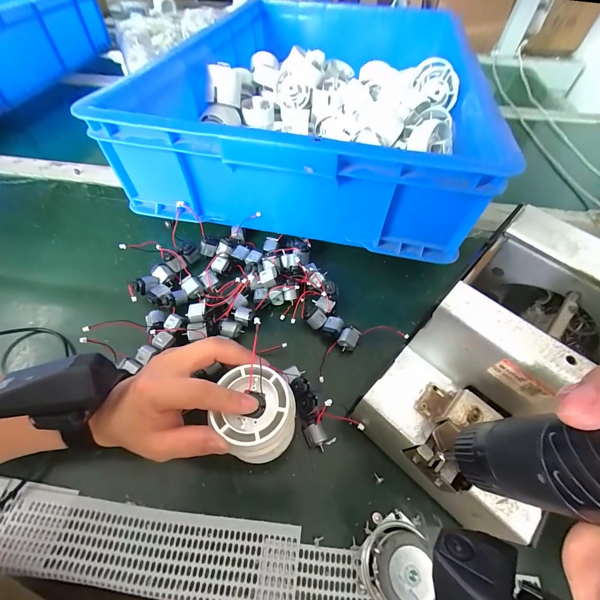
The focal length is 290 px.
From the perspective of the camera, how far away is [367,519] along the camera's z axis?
232 mm

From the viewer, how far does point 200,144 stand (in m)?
0.283

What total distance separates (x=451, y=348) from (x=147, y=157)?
0.349 m

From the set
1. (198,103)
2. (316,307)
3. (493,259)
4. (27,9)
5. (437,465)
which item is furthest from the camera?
(27,9)

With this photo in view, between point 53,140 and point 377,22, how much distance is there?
68.4cm

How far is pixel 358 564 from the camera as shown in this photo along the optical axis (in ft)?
0.710

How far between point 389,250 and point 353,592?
30.6 cm

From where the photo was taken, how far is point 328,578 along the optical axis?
212 mm

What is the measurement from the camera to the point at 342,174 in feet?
0.893

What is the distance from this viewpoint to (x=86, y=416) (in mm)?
203

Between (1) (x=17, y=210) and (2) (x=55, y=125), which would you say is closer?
(1) (x=17, y=210)

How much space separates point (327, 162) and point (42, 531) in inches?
14.74

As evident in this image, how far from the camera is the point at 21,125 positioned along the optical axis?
574mm

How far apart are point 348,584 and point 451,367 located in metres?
0.177

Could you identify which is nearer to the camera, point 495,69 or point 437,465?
point 437,465

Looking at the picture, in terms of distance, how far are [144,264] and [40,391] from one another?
0.202m

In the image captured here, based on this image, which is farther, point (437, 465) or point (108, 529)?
point (108, 529)

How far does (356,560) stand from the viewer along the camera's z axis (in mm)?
218

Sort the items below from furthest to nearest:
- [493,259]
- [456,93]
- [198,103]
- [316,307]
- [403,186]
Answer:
1. [198,103]
2. [456,93]
3. [316,307]
4. [403,186]
5. [493,259]

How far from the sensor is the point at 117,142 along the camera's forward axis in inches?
11.81

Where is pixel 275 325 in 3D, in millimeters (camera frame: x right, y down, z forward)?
(-27, 29, 327)

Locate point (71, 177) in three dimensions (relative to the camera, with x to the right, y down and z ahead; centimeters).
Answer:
(-33.8, -18.2, 44.5)

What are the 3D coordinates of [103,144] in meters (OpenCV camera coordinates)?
(-0.202, -0.160, 0.310)
